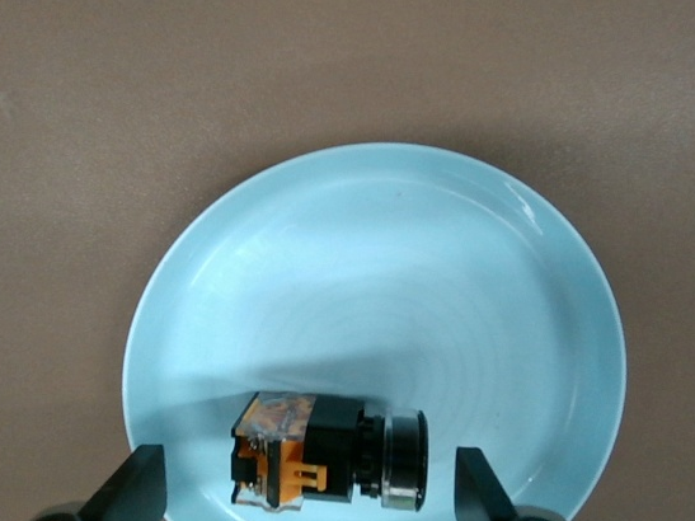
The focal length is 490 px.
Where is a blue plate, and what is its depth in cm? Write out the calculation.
Location: (385, 275)
Endpoints: (125, 365), (624, 365)
Size in pixels = 624 − 125 = 499 px
Physical size ≈ 18.3 cm
Distance from the camera = focal length × physical size ÷ size in pixels = 490 × 18.3 ÷ 499 = 18.0 cm
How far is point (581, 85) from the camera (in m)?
0.181
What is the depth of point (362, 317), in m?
0.191
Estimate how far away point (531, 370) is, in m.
0.196
